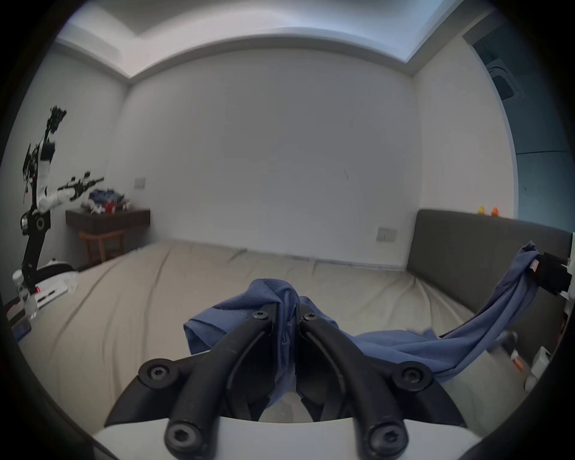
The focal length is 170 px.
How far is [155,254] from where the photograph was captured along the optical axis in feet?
2.79

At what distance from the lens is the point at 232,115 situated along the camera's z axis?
1.04 meters

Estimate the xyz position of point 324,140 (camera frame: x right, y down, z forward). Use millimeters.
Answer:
(254, -625, 1059)

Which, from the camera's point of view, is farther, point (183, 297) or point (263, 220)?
point (263, 220)

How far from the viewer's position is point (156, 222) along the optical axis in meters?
1.22

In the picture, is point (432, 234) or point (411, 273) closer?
point (432, 234)

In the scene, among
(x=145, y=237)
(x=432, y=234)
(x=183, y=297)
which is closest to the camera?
(x=183, y=297)

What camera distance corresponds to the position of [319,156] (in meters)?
1.08

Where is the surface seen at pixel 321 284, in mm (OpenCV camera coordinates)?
(168, 271, 815)

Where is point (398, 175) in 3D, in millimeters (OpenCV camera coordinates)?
(831, -413, 1070)

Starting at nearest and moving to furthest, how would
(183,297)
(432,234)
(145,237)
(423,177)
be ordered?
1. (183,297)
2. (432,234)
3. (423,177)
4. (145,237)

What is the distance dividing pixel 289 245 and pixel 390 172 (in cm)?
92.9

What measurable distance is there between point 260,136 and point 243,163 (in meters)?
0.23

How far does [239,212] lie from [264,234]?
0.781ft

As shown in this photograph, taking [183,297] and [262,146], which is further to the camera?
[262,146]

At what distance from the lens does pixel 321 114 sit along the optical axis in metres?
1.02

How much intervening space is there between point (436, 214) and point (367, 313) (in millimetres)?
839

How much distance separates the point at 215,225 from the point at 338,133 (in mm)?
1113

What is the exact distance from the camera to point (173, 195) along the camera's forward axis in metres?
1.17

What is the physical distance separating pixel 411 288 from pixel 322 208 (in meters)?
0.78

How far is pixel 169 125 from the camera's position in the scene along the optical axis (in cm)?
106.2

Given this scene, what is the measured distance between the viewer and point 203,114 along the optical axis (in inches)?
41.14

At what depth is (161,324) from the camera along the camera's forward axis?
371 millimetres
